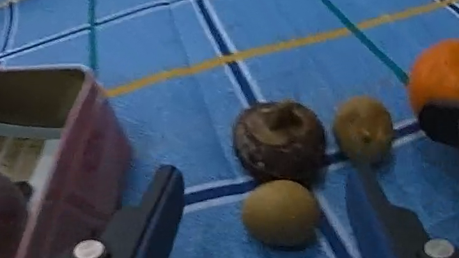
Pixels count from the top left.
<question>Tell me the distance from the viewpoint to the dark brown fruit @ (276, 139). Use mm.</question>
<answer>Approximately 150 millimetres</answer>
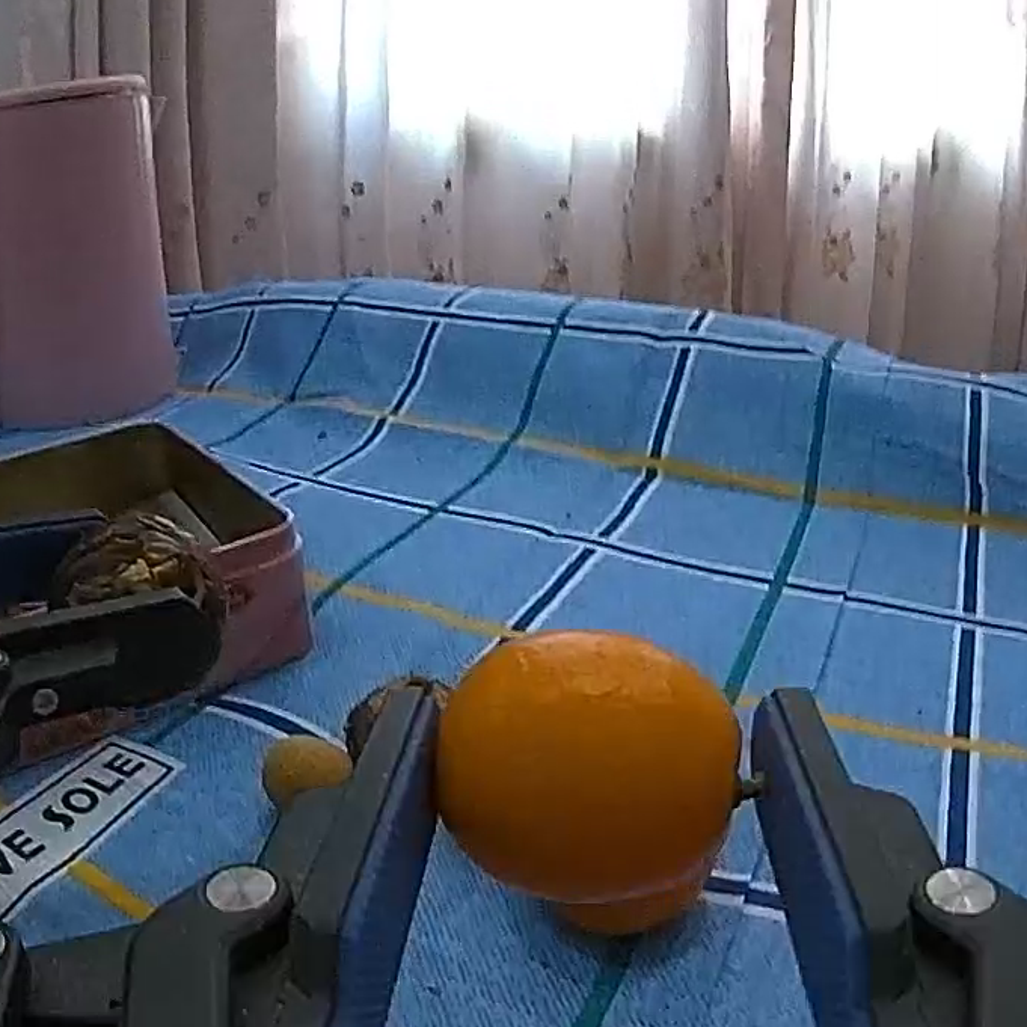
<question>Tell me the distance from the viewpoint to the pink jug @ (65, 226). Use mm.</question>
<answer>Approximately 480 millimetres</answer>
